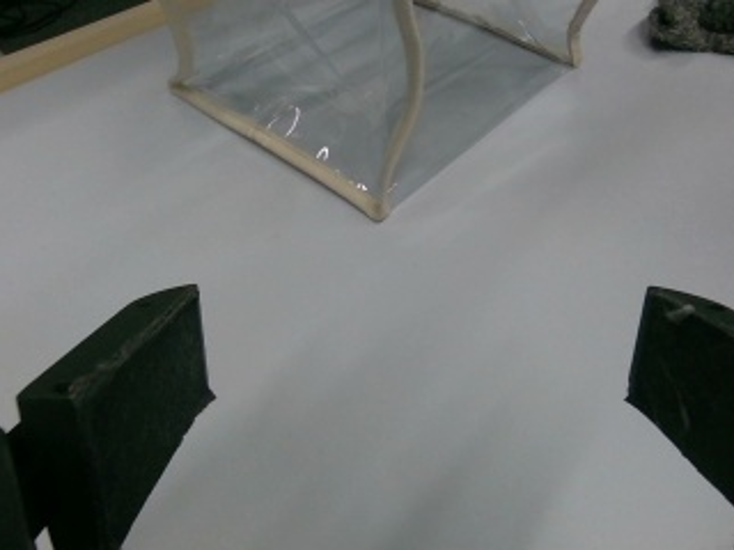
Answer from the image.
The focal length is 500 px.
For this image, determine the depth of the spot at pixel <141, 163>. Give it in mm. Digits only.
322
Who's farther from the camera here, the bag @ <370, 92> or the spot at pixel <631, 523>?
bag @ <370, 92>
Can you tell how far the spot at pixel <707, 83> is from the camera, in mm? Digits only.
395
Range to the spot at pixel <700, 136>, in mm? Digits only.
354
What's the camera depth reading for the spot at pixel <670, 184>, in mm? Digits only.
322
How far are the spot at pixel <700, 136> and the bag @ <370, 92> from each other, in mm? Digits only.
243
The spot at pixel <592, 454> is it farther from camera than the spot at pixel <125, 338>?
Yes.
